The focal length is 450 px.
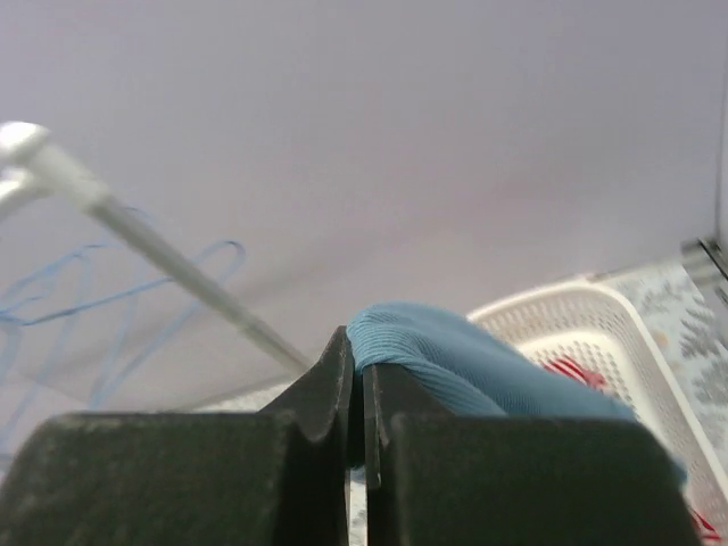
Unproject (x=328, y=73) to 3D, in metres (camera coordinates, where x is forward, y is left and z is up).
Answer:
(0.454, 0.037, 0.209)

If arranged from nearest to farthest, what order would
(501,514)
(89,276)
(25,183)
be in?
(501,514), (25,183), (89,276)

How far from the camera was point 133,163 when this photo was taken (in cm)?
52.6

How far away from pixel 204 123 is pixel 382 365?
0.468m

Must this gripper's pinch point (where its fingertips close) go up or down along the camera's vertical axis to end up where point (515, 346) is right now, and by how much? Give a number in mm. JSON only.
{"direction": "down", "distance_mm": 80}

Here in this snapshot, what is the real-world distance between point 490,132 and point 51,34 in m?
0.452

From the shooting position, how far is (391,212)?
593 millimetres

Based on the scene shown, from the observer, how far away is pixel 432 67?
0.452 meters

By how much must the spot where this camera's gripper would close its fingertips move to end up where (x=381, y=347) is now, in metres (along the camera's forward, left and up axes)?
(-0.032, -0.006, 0.001)

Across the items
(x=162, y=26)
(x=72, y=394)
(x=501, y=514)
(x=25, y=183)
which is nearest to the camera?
(x=501, y=514)

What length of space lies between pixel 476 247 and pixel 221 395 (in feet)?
1.933

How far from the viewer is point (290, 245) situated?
633 mm

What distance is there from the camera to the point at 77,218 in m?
0.585

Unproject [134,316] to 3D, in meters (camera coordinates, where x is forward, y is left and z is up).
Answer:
(0.737, 0.381, -0.064)

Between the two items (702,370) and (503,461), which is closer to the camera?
(503,461)

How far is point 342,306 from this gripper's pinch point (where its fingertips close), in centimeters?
58.7

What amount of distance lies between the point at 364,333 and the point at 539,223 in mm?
546

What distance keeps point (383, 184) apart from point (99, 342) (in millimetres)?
583

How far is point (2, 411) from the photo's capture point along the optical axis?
82.5 cm

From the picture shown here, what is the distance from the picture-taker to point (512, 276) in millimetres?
692

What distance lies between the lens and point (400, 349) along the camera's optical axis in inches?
4.64

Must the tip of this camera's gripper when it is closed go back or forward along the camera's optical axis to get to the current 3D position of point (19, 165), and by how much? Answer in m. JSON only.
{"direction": "forward", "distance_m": 0.126}

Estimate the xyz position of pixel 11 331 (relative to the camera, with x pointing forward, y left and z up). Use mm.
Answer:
(737, 588, -89)

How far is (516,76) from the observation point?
46.0 cm

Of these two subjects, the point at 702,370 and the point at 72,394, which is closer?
the point at 702,370

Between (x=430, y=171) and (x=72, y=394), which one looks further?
(x=72, y=394)

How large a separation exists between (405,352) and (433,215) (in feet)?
1.634
